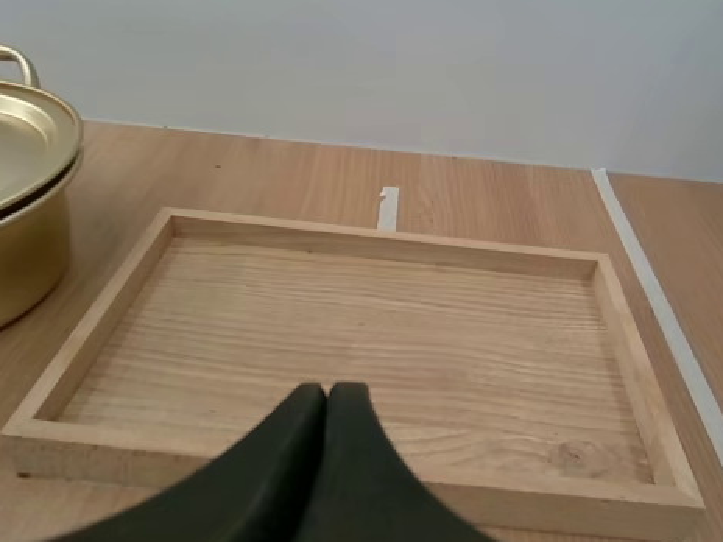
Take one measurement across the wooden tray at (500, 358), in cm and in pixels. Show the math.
Physical size ≈ 25.9 cm
Edge pixels: (68, 338), (663, 402)
Size in pixels = √((663 − 68)² + (402 − 338)²) = 598 px
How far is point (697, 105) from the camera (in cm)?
45.2
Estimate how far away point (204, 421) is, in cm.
25.0
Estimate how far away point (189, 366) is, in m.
0.274
